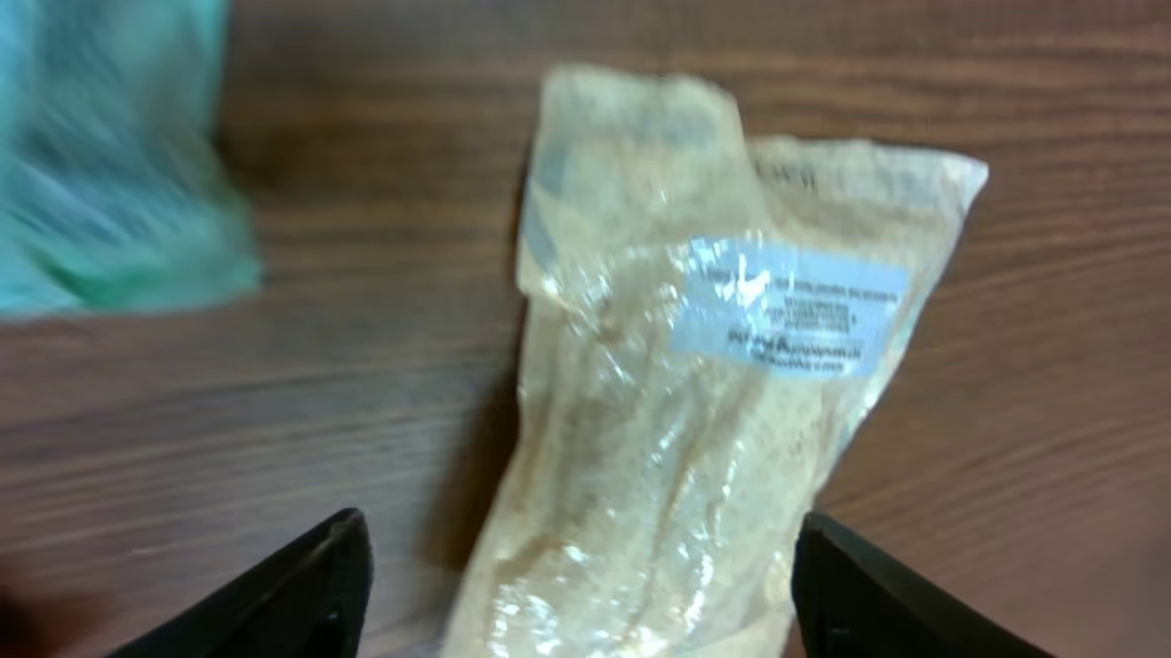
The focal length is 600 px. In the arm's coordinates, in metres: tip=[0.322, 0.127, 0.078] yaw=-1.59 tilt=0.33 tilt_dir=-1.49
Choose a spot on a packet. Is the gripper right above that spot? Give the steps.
Packet: at (729, 271)
Going straight down, the gripper lands at: (485, 341)
Error right in the image ≈ 0.058 m
Error up in the image ≈ 0.023 m
Image right, in the arm's axes = (cos(yaw), sin(yaw)) = (cos(-1.59), sin(-1.59)) = (-0.019, -1.000)
Image up, in the arm's axes = (-sin(yaw), cos(yaw)) = (1.000, -0.019)
Move = error right × image right + error up × image up = 0.058 × (-0.019, -1.000) + 0.023 × (1.000, -0.019) = (0.022, -0.058) m
Target = tip + move = (0.322, 0.127) + (0.022, -0.058) = (0.344, 0.069) m
Length of the move = √(0.022² + (-0.058)²) = 0.062 m
Lined up (within 0.02 m)? 0.062 ≥ 0.02, so no
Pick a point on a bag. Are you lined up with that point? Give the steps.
Bag: at (123, 211)
Going straight down, the gripper lands at: (485, 341)
Error right in the image ≈ -0.066 m
Error up in the image ≈ 0.048 m
Image right, in the arm's axes = (cos(yaw), sin(yaw)) = (cos(-1.59), sin(-1.59)) = (-0.019, -1.000)
Image up, in the arm's axes = (-sin(yaw), cos(yaw)) = (1.000, -0.019)
Move = error right × image right + error up × image up = -0.066 × (-0.019, -1.000) + 0.048 × (1.000, -0.019) = (0.049, 0.065) m
Target = tip + move = (0.322, 0.127) + (0.049, 0.065) = (0.371, 0.192) m
Length of the move = √(0.049² + 0.065²) = 0.081 m
Lined up (within 0.02 m)? 0.081 ≥ 0.02, so no
